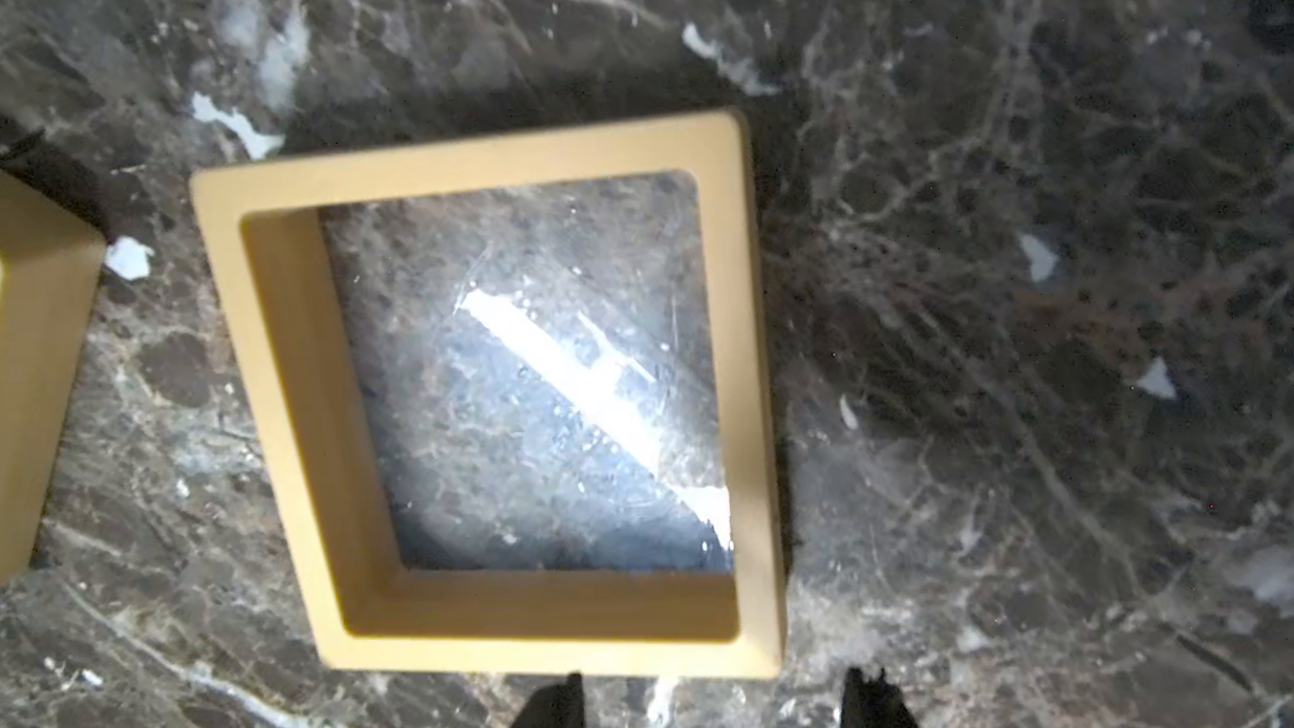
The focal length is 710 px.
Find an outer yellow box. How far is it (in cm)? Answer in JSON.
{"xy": [388, 615], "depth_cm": 13.7}
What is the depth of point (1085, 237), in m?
0.114
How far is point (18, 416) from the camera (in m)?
0.141
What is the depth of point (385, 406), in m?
0.141
